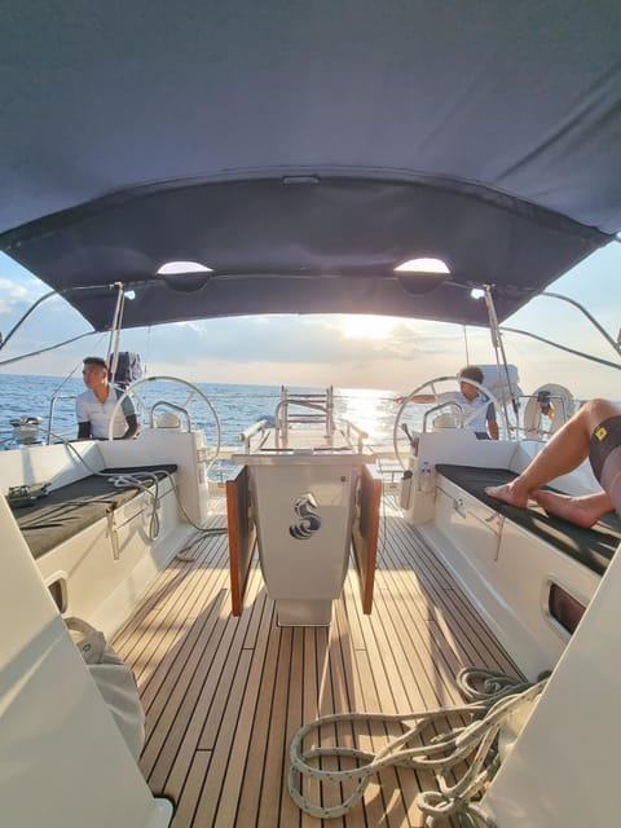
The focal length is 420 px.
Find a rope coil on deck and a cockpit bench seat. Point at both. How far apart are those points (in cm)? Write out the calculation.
Rope coil on deck: pixel (423, 751), depth ≈ 136.1 cm
Cockpit bench seat: pixel (78, 507), depth ≈ 203.4 cm
Offset in the image plane ≈ 161.9 cm
Depth offset = 203.4 − 136.1 = 67.3 cm
Total distance = √(offset in the image plane² + depth offset²) = √(161.9² + 67.3²) = 175.3 cm
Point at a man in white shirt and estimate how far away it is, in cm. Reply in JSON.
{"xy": [467, 404], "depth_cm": 353.3}
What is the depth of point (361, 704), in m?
1.565
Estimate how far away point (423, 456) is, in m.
3.048
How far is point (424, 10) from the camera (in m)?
1.497
